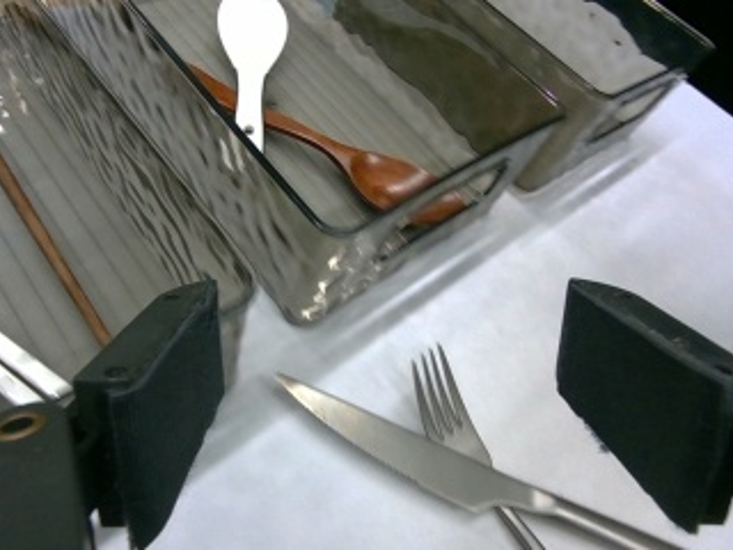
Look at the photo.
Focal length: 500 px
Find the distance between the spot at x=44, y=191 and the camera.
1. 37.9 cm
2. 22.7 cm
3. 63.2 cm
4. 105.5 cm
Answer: 2.
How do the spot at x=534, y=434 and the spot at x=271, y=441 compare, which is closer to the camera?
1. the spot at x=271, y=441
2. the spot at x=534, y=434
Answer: 1.
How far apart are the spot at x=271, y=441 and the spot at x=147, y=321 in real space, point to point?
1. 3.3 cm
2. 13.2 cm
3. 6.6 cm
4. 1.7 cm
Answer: 2.
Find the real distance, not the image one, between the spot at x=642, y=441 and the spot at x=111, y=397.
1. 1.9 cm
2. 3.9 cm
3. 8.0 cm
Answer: 3.
